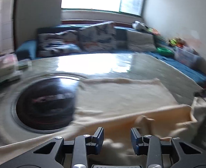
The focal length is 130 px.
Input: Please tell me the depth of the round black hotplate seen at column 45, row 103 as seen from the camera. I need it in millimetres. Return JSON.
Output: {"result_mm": 290}
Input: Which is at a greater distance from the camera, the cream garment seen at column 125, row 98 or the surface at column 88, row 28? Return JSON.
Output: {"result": "surface at column 88, row 28"}
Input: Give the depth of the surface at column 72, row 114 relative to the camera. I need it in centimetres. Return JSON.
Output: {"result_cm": 27}
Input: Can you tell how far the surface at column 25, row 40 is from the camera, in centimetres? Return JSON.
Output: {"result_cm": 170}
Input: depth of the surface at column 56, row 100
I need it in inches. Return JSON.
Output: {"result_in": 12}
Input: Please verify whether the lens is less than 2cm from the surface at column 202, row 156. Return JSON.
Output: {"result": false}
